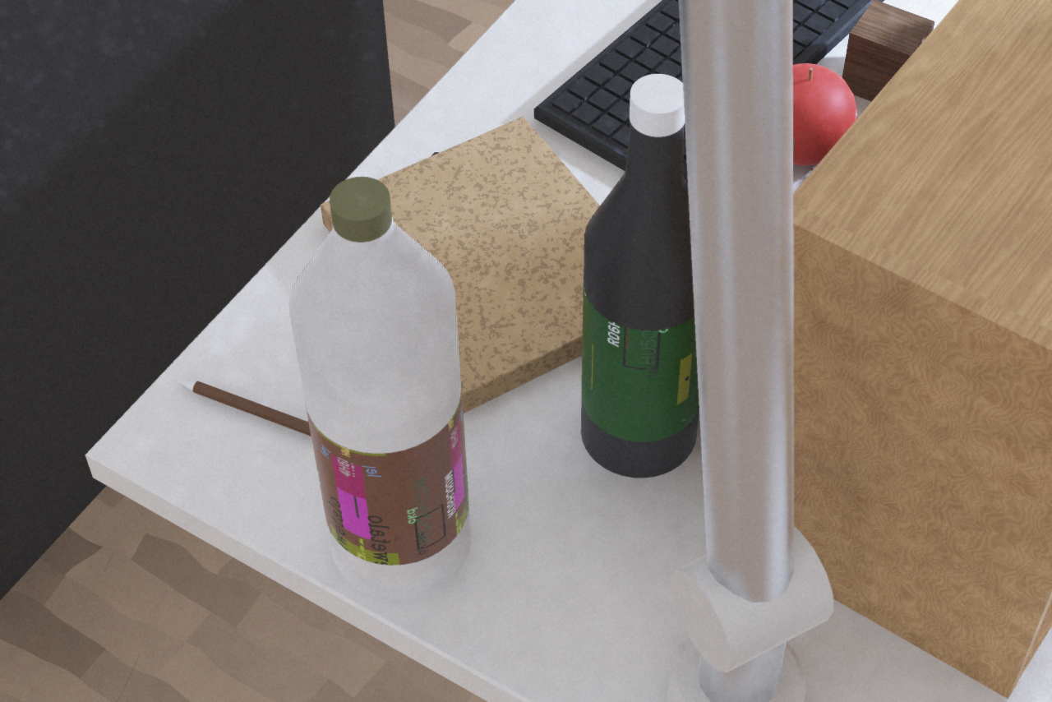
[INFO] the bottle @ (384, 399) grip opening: 0.09 m
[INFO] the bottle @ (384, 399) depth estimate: 0.97 m
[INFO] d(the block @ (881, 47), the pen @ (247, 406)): 0.53 m
